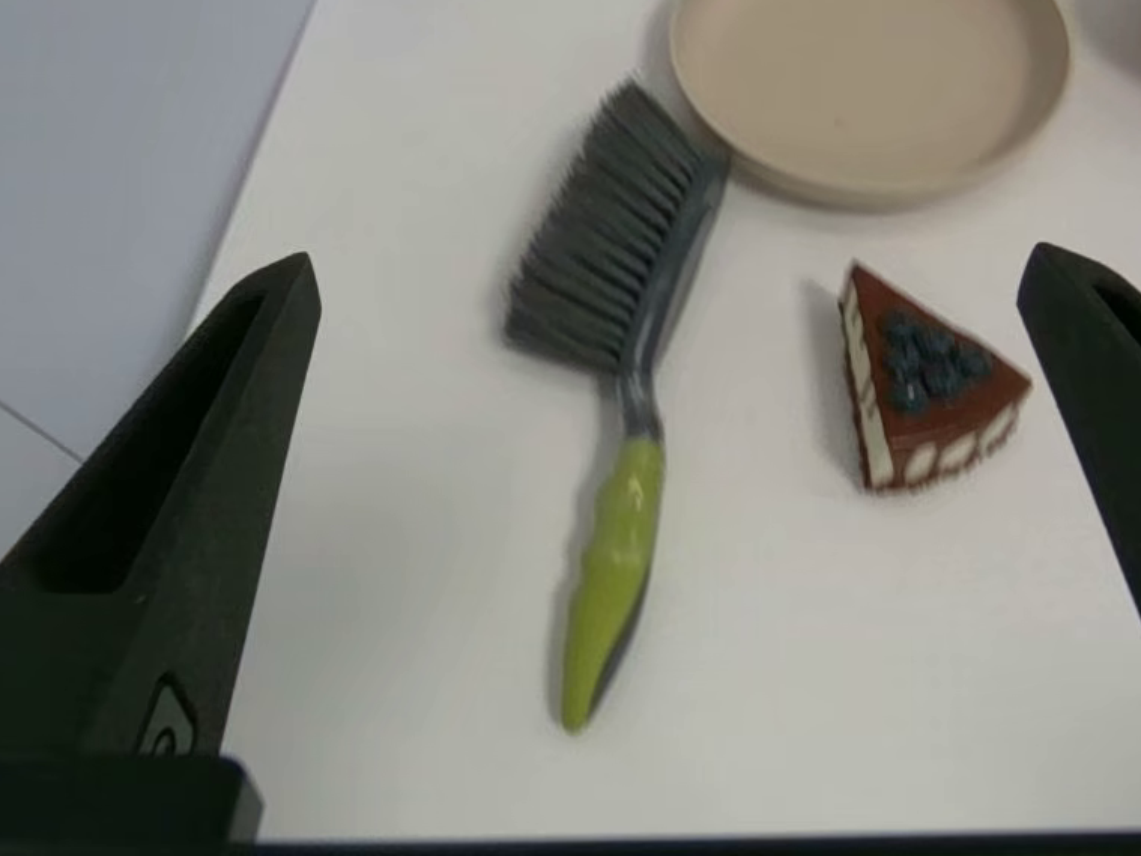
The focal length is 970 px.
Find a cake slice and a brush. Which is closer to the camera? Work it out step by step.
Cake slice: pixel (937, 391), depth: about 38.3 cm
Brush: pixel (611, 256), depth: about 44.0 cm
Depths: 38.3 < 44.0
Answer: cake slice
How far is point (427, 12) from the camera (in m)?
0.588
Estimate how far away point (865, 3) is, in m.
0.551
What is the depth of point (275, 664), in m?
0.396
